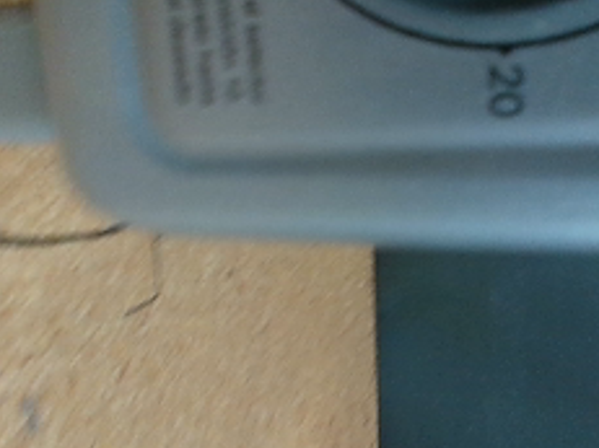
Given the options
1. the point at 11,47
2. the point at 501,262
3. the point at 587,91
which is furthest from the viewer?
the point at 501,262

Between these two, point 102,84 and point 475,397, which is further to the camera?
point 475,397

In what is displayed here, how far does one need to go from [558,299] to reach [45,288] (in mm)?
298

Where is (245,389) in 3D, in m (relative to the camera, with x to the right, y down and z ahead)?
(-0.020, 0.061, 0.291)

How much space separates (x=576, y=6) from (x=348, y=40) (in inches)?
0.71

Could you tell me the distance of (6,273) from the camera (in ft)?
0.575

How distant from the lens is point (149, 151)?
0.242ft

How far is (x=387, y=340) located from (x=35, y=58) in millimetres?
379

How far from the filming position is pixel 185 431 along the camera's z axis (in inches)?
9.88

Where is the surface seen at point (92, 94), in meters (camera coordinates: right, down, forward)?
(-0.019, -0.012, 0.074)

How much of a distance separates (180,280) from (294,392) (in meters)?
0.112

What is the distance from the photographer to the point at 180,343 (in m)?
0.246

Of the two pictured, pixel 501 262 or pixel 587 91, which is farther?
pixel 501 262

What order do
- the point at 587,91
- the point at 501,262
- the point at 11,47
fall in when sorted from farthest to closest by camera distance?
the point at 501,262, the point at 11,47, the point at 587,91

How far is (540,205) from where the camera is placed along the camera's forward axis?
2.54 inches

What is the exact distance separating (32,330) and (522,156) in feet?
0.479

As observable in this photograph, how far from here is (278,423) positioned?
32.2 centimetres

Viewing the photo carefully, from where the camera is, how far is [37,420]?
18.6 cm

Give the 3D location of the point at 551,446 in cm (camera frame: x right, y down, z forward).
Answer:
(13.7, 12.2, 42.8)

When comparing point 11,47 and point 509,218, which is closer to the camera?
point 509,218

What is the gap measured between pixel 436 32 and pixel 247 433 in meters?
0.251

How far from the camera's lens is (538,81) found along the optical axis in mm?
62

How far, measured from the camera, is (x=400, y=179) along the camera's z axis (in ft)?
0.220
